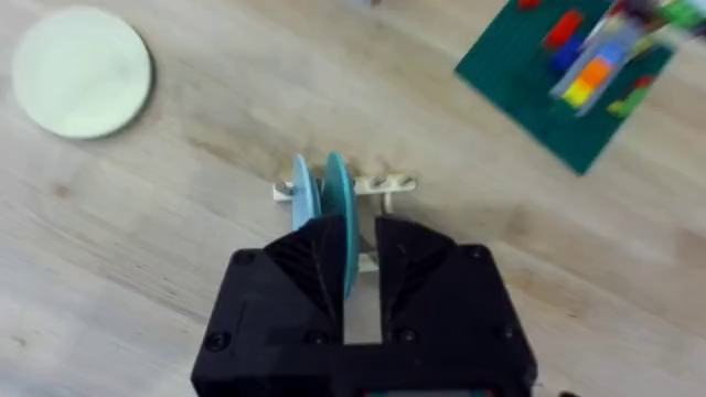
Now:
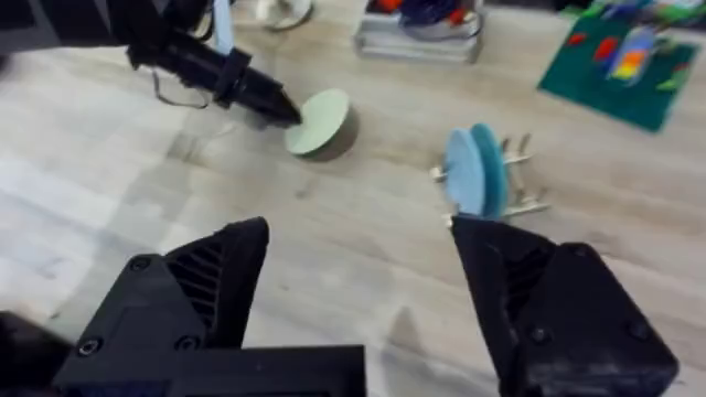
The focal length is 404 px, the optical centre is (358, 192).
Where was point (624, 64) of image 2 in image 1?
[582, 81]
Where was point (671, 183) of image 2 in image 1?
[578, 249]
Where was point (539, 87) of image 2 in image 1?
[458, 70]
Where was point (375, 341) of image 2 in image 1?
out of view
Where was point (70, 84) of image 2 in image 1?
out of view
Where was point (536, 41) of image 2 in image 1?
out of view
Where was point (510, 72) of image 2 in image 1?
[423, 34]
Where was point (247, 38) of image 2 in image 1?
out of view
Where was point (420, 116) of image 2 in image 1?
[275, 84]
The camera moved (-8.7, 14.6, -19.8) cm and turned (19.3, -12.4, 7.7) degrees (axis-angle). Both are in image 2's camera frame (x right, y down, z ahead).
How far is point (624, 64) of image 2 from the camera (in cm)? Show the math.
Same point in image 1: (582, 81)
Lens distortion: small
Corrected for the turn = (582, 81) rotated by (-19.3, 12.4, -7.7) degrees = (688, 176)
Shift in y = 176 - 64 = 112 px
Pixels from centre = 176 - 192 = -16 px
Depth = (focal length * move down - pixels from centre * move ahead) / shift = (404 * 14.6 - (-16) * (-19.8)) / 112 = (5898.4 - 316.8) / 112 = 5581.6 / 112 = 49.8 cm
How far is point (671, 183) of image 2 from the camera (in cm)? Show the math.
Same point in image 1: (578, 249)
Lens distortion: small
Corrected for the turn = (578, 249) rotated by (-19.3, 12.4, -7.7) degrees = (763, 378)
Shift in y = 378 - 183 = 195 px
Pixels from centre = 378 - 192 = 186 px
Depth = (focal length * move down - pixels from centre * move ahead) / shift = (404 * 14.6 - 186 * (-19.8)) / 195 = (5898.4 - (-3682.8)) / 195 = 9581.2 / 195 = 49.1 cm
